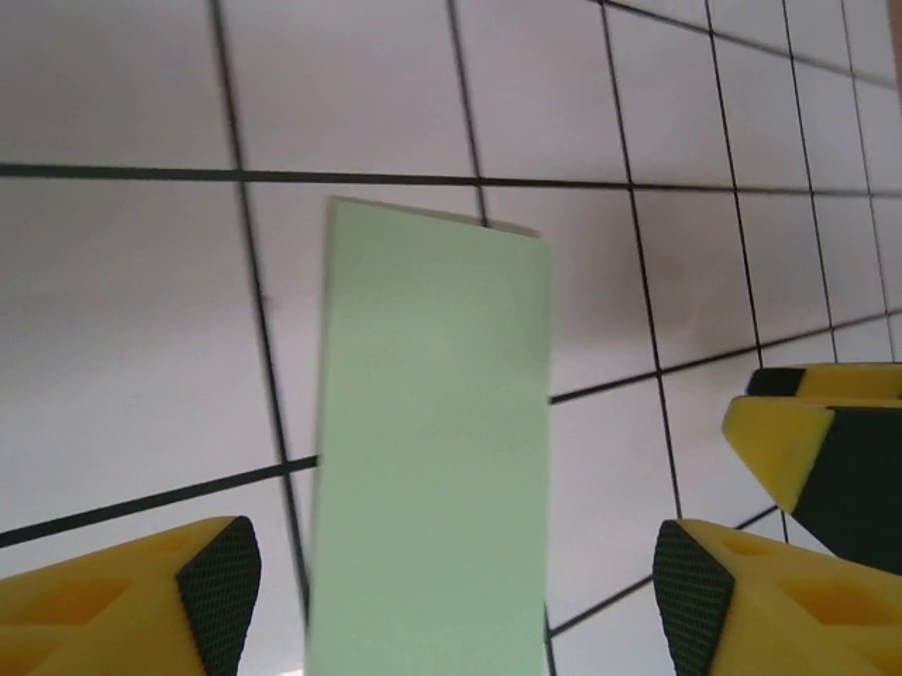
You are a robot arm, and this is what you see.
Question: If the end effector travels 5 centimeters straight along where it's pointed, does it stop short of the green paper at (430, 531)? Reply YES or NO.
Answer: YES

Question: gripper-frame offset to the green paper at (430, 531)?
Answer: 0.9 centimeters to the left; 9.0 centimeters down; 9.2 centimeters forward

